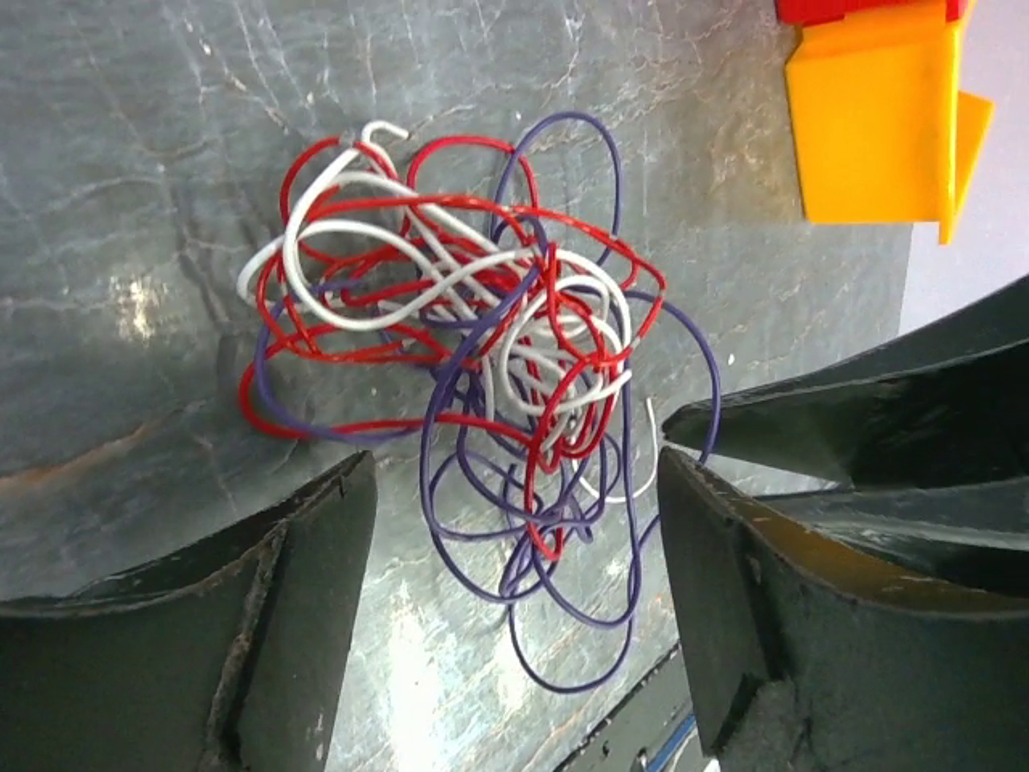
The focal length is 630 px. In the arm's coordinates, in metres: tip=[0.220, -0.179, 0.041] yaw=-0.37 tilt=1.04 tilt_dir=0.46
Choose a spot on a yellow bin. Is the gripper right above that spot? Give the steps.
Yellow bin: pixel (888, 132)
Going straight down, the gripper lands at: (412, 443)
Offset right in the picture ≈ 0.270 m
Offset up in the picture ≈ 0.117 m
Picture right, in the arm's axes = (cos(yaw), sin(yaw)) = (cos(-0.37), sin(-0.37)) = (0.932, -0.362)
Picture up, in the arm's axes = (-sin(yaw), cos(yaw)) = (0.362, 0.932)
Move = offset right * picture right + offset up * picture up = 0.270 * (0.932, -0.362) + 0.117 * (0.362, 0.932) = (0.294, 0.011) m
Goal = tip + move = (0.220, -0.179) + (0.294, 0.011) = (0.514, -0.168) m
Length of the move = sqrt(0.294^2 + 0.011^2) = 0.294 m
Lined up (within 0.02 m)? 0.294 >= 0.02, so no
